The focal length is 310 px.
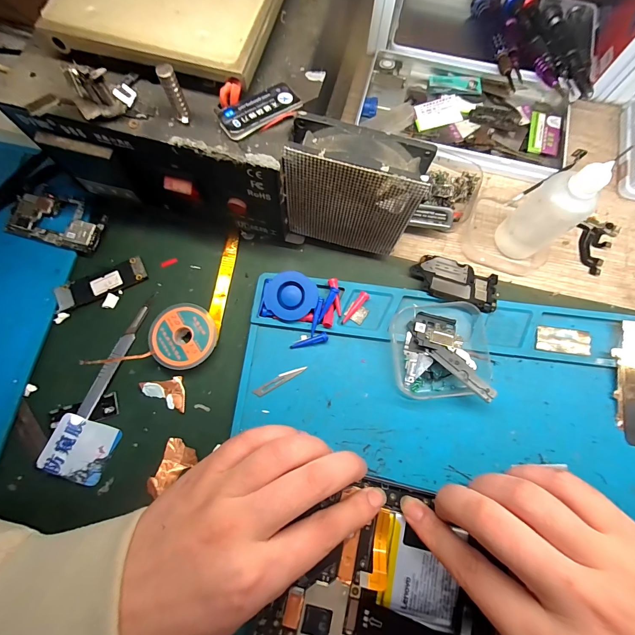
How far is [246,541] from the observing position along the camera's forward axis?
5.75 inches

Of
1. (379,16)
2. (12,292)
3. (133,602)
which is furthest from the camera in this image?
(379,16)

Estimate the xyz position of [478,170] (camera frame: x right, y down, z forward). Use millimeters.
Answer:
(130, -118, 257)

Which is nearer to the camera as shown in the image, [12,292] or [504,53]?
[12,292]

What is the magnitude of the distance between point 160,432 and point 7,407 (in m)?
0.103

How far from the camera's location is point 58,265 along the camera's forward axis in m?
0.238

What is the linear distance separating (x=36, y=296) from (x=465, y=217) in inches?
13.25

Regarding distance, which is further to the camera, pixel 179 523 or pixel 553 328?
pixel 553 328

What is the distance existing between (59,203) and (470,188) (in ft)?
1.061

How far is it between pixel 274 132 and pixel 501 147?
215 millimetres

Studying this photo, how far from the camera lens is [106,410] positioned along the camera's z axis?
0.700ft

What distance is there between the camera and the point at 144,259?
243 mm

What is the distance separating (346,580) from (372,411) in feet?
0.324

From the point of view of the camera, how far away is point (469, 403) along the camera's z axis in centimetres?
21.9

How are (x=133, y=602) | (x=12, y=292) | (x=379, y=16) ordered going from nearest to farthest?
(x=133, y=602) < (x=12, y=292) < (x=379, y=16)

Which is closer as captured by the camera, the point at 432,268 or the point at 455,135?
the point at 432,268

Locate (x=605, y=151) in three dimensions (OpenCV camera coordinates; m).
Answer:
(0.254, -0.146, 0.280)

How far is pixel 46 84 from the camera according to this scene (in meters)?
0.176

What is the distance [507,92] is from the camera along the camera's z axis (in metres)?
0.293

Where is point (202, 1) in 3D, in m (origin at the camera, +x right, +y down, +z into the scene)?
(-0.060, -0.166, 0.168)

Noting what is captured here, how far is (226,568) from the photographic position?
13.9 cm

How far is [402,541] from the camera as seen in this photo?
7.50 inches

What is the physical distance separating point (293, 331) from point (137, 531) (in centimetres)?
14.4
